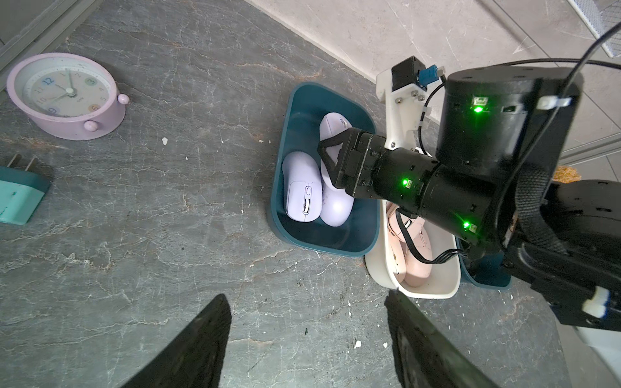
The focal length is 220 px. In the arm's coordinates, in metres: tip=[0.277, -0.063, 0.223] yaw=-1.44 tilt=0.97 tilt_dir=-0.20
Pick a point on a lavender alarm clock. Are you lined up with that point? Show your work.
Lavender alarm clock: at (66, 94)
Going straight down, the gripper lands at: (236, 296)
Offset right in the picture ≈ -0.215 m
Offset up in the picture ≈ 0.194 m
Picture right, in the arm's axes = (cos(yaw), sin(yaw)) = (cos(-1.44), sin(-1.44)) = (0.130, -0.991)
Picture up, in the arm's axes = (-sin(yaw), cos(yaw)) = (0.991, 0.130)
Move = offset right · picture right + offset up · picture up = -0.215 · (0.130, -0.991) + 0.194 · (0.991, 0.130) = (0.164, 0.238) m
New position = tip + move = (0.277, -0.063) + (0.164, 0.238) = (0.441, 0.175) m
Distance to move = √(0.164² + 0.238²) = 0.289 m
Lined up (within 0.02 m)? 0.289 ≥ 0.02, so no
